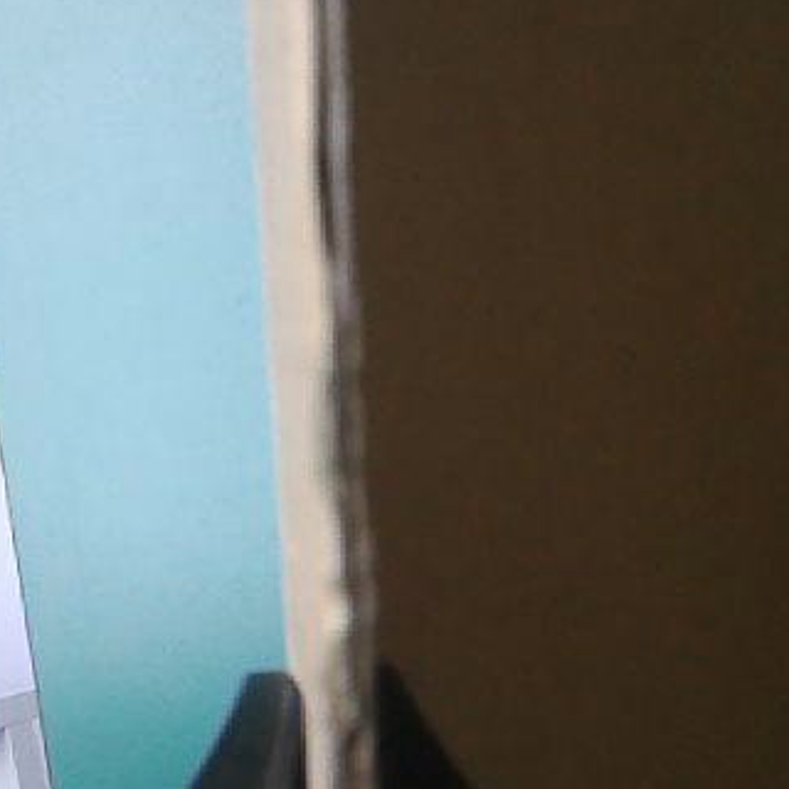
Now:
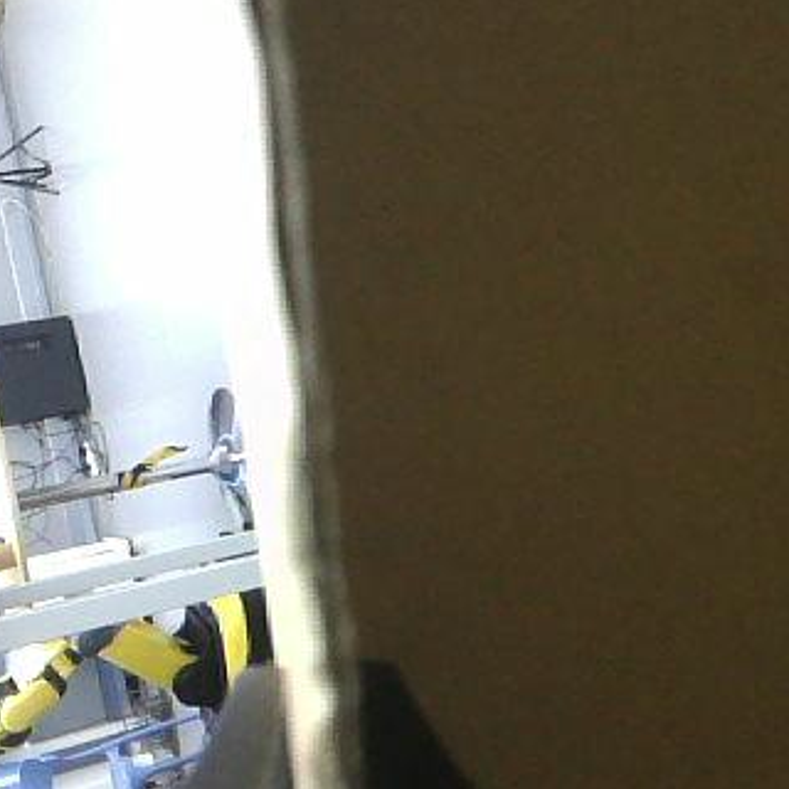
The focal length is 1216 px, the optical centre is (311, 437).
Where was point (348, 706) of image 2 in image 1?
on the gripper
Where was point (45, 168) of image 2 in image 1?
out of view
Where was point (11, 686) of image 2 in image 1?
out of view
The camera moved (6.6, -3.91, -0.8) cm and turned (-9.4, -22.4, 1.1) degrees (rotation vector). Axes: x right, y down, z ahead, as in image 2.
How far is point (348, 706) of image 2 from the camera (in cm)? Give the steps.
Match in image 1: it moves with the camera, so can't triangulate
Depth ≈ 10.6 cm
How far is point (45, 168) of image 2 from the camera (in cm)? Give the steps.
Match in image 1: out of view, so can't triangulate
Depth ≈ 629.2 cm
